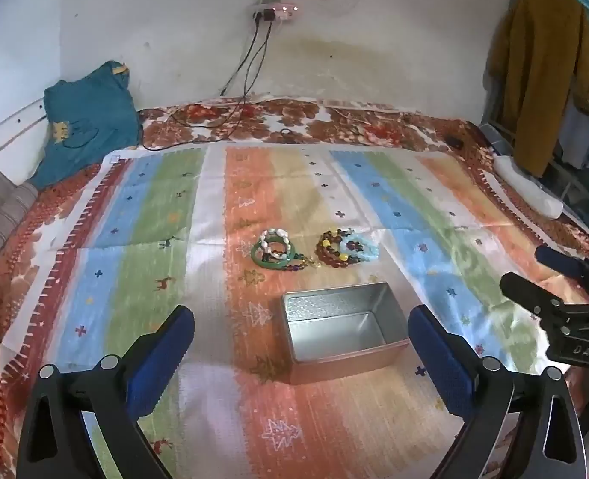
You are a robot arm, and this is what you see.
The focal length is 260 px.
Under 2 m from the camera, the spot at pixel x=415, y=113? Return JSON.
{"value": true}

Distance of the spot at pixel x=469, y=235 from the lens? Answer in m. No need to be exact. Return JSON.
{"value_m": 0.54}

